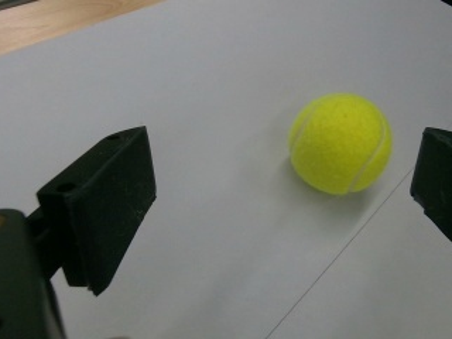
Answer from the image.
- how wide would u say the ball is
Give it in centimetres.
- 6.3 centimetres
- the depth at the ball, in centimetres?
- I'd say 17.6 centimetres.
